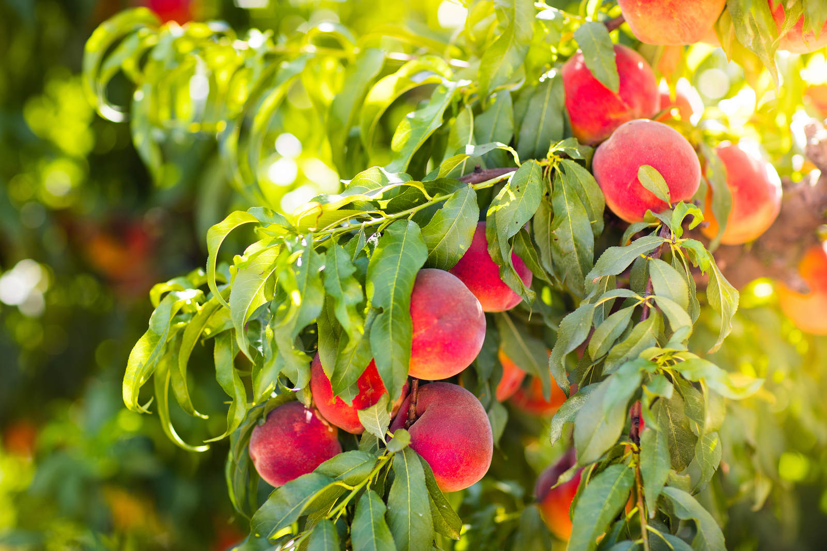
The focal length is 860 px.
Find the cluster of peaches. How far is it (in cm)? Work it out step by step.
Pixel: (436, 403)
Edges: (270, 483), (530, 282)
Size in pixels = √((530 − 270)² + (483 − 282)²) = 329 px
True size ≈ 22.7 cm
Depth = focal length × true size / size in pixels = 860 × 22.7 / 329 = 59.3 cm
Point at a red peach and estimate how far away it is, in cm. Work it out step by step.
Pixel: (443, 326)
Edges: (443, 271), (443, 378)
Size in pixels = 378 − 271 = 107 px
True size ≈ 7.0 cm
Depth = focal length × true size / size in pixels = 860 × 7.0 / 107 = 56.3 cm
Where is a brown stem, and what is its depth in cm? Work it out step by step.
Pixel: (486, 174)
Edges: (458, 179), (516, 169)
Size in pixels = √((516 − 458)² + (179 − 169)²) = 59 px
True size ≈ 4.3 cm
Depth = focal length × true size / size in pixels = 860 × 4.3 / 59 = 62.7 cm
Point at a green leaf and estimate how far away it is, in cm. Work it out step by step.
Pixel: (395, 300)
Edges: (388, 391), (399, 220)
Size in pixels = √((399 − 388)² + (391 − 220)²) = 171 px
True size ≈ 10.4 cm
Depth = focal length × true size / size in pixels = 860 × 10.4 / 171 = 52.3 cm
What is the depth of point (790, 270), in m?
0.833
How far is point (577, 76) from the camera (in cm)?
67.8
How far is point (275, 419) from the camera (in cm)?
64.5
